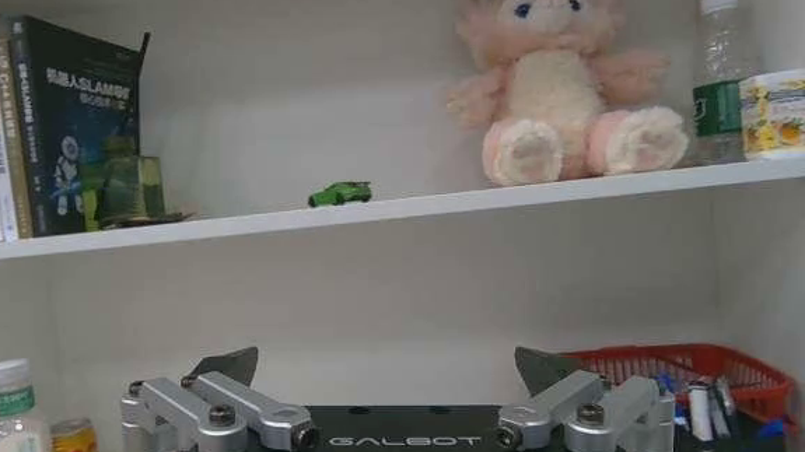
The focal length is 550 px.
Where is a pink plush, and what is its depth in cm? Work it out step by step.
Position in the image: (539, 31)
Edge pixels: (470, 77), (663, 57)
Size in the image = sqrt((663 - 470)^2 + (77 - 57)^2) = 194 px
True size: about 20.7 cm
Depth = focal length * true size / size in the image = 550 * 20.7 / 194 = 58.7 cm
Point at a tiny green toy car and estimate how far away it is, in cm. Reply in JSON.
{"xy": [343, 192], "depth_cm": 57.4}
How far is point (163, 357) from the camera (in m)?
0.83
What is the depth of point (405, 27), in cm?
74.6
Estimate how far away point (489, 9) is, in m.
0.64
